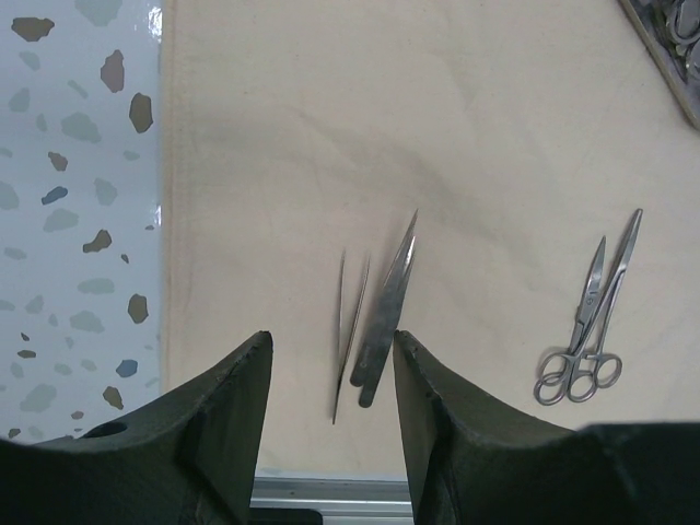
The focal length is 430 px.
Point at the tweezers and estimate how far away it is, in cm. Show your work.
Position in the image: (382, 317)
Edge pixels: (374, 304), (400, 313)
Span in pixels = √((400 − 374)² + (313 − 304)²) = 28 px
True span ≈ 1.9 cm
Depth = focal length × true span ÷ span in pixels = 430 × 1.9 ÷ 28 = 29.2 cm
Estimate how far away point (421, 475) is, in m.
0.094
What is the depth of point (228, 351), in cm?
28.5
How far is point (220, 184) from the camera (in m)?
0.248
